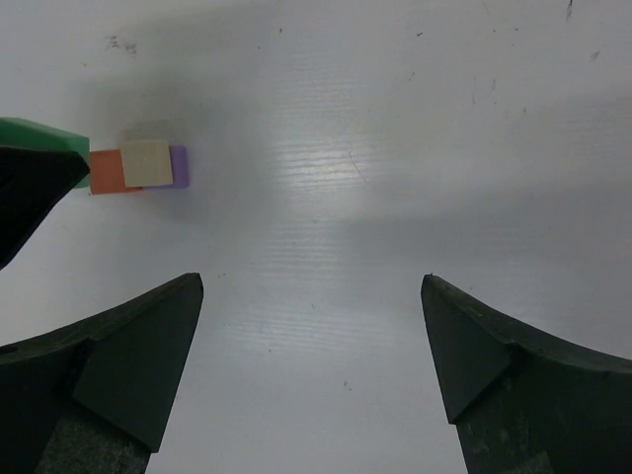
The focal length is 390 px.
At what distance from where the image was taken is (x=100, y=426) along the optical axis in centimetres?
8.5

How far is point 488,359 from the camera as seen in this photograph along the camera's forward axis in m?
0.089

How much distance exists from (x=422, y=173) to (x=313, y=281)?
0.337 ft

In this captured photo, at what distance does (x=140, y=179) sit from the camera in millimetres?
256

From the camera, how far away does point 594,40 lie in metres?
0.205

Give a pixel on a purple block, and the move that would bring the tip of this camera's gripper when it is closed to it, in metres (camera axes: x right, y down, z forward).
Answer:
(179, 166), offset (-0.096, -0.067, 0.122)

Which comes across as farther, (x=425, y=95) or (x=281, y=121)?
(x=281, y=121)

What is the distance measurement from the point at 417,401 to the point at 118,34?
0.333m

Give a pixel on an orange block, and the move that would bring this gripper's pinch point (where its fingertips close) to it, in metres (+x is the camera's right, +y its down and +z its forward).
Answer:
(104, 173), offset (-0.145, -0.061, 0.113)

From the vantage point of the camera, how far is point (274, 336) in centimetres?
28.5

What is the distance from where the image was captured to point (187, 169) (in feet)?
0.913

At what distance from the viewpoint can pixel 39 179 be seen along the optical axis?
0.191 m

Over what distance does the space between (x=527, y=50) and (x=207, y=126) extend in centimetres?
20.4

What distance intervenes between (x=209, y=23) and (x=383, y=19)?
4.53 inches

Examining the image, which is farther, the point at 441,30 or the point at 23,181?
the point at 441,30

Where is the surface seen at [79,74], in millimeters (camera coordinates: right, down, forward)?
(-184, -119, 287)

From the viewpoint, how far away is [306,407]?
0.289m

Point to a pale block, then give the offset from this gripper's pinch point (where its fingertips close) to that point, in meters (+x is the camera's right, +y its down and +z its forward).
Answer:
(146, 163), offset (-0.111, -0.065, 0.103)

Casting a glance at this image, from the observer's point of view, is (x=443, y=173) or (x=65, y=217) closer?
(x=443, y=173)

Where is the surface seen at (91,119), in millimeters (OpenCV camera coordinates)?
(-177, -87, 291)
